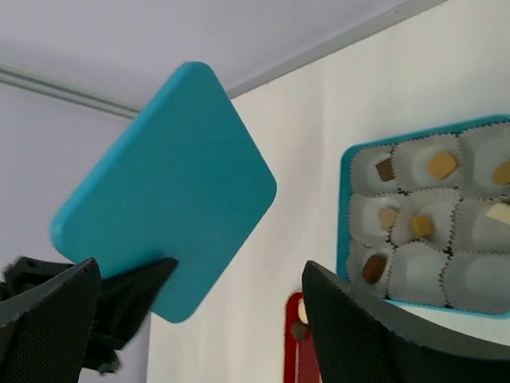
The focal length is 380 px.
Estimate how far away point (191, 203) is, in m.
0.33
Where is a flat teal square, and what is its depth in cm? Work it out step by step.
Pixel: (173, 184)
Edges: (116, 273), (240, 119)
Size in pixels = √((240 − 116)² + (273 − 119)²) = 198 px
Real size ≈ 16.9 cm
Distance = focal length × real size / size in pixels = 380 × 16.9 / 198 = 32.4 cm
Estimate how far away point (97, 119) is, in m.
0.89
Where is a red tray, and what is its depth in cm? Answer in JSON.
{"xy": [292, 376], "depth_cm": 55.6}
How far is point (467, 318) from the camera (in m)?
0.39
